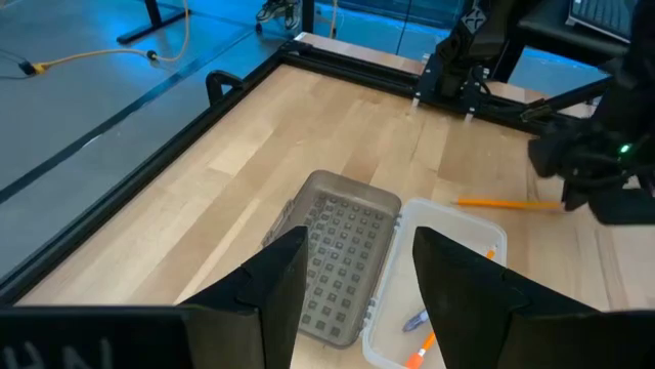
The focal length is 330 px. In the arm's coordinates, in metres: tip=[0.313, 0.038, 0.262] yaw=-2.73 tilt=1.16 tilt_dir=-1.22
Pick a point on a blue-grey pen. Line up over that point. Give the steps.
Blue-grey pen: pixel (419, 322)
Spot straight below the gripper: below the picture
Gap right in the picture ~ 0.119 m
Gap up in the picture ~ 0.095 m
Picture right, in the arm's axes = (cos(yaw), sin(yaw)) = (cos(-2.73), sin(-2.73)) = (-0.916, -0.400)
Picture up, in the arm's axes = (-sin(yaw), cos(yaw)) = (0.400, -0.916)
Move = gap right * picture right + gap up * picture up = 0.119 * (-0.916, -0.400) + 0.095 * (0.400, -0.916) = (-0.071, -0.135) m
Goal = tip + move = (0.313, 0.038) + (-0.071, -0.135) = (0.242, -0.097) m
Distance to move = sqrt((-0.071)**2 + (-0.135)**2) = 0.153 m
Lined up before moving (within 0.02 m)? 0.153 >= 0.02, so no
